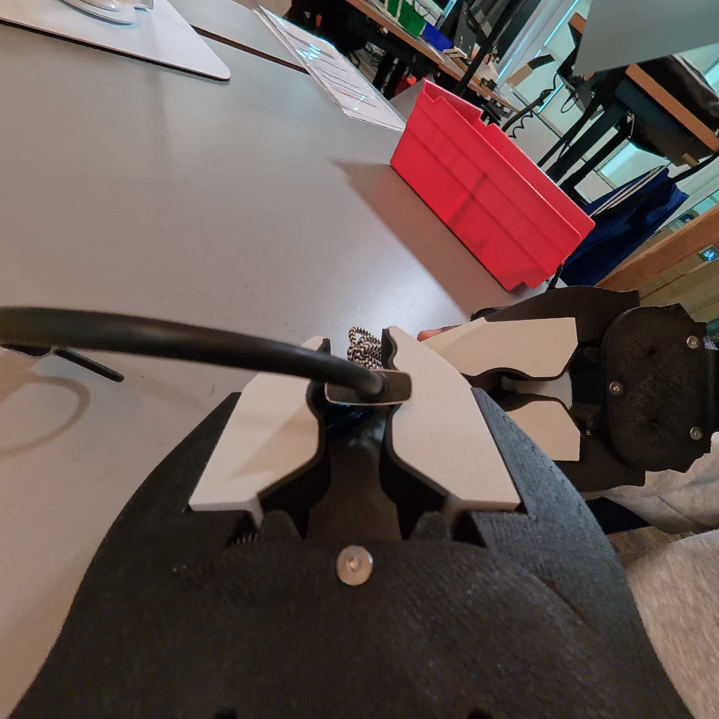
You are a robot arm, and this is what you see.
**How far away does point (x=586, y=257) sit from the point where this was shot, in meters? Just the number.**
1.670

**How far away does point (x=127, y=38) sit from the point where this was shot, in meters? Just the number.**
0.278

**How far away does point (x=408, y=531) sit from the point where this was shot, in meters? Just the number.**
0.164

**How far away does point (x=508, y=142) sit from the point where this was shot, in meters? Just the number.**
0.515

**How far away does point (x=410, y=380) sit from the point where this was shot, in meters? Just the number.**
0.095

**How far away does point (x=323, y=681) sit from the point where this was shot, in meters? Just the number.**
0.039

